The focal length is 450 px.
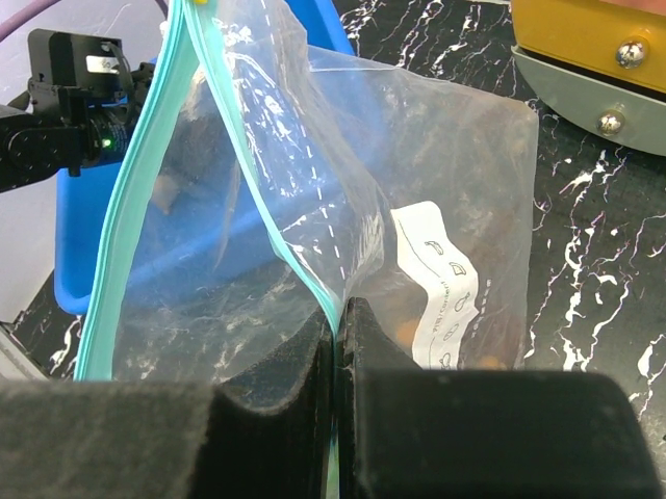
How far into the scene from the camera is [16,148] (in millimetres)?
378

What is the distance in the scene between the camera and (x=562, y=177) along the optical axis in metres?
0.447

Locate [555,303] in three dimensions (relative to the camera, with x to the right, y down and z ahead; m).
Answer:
(0.208, 0.050, 0.407)

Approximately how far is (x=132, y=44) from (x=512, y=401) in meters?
0.836

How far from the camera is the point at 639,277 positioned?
1.263 feet

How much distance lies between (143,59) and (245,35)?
0.731 m

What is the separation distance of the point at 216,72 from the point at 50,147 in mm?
353

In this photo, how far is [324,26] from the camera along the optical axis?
0.492 metres

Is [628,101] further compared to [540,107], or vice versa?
[540,107]

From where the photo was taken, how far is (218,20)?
0.116 meters

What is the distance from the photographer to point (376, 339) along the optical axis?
10.6 centimetres

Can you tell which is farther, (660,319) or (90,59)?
(90,59)

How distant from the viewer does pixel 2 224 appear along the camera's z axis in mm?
686

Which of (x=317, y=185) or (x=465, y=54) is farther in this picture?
(x=465, y=54)

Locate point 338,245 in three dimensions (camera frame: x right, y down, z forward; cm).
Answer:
(0.2, -0.1, 12.5)

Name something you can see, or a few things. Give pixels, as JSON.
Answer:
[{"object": "teal zipper", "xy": [267, 213]}]

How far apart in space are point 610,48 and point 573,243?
0.174 metres

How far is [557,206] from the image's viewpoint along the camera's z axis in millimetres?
438
